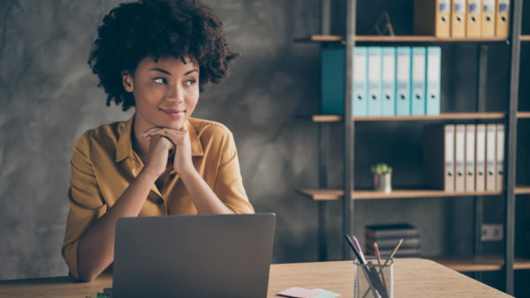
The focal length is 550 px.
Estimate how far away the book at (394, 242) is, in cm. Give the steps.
Edges: (365, 244), (419, 242)
True size across the line of sight ~ 29.2 cm
Apparent size = sqrt((419 - 365)**2 + (244 - 242)**2) = 54 px
Depth = focal length * true size / apparent size = 550 * 29.2 / 54 = 297.4 cm
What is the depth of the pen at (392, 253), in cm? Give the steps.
Edges: (403, 238), (385, 265)
True size across the line of sight ~ 6.7 cm
Apparent size = sqrt((403 - 385)**2 + (265 - 238)**2) = 32 px
Depth = focal length * true size / apparent size = 550 * 6.7 / 32 = 115.2 cm
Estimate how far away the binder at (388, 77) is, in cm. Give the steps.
Edges: (389, 47), (388, 116)
True size across the line of sight ~ 35.4 cm
Apparent size = sqrt((389 - 388)**2 + (116 - 47)**2) = 69 px
Depth = focal length * true size / apparent size = 550 * 35.4 / 69 = 282.2 cm
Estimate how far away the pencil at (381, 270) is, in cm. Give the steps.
Edges: (374, 242), (386, 292)
True size across the line of sight ~ 10.7 cm
Apparent size = sqrt((386 - 374)**2 + (292 - 242)**2) = 51 px
Depth = focal length * true size / apparent size = 550 * 10.7 / 51 = 115.4 cm
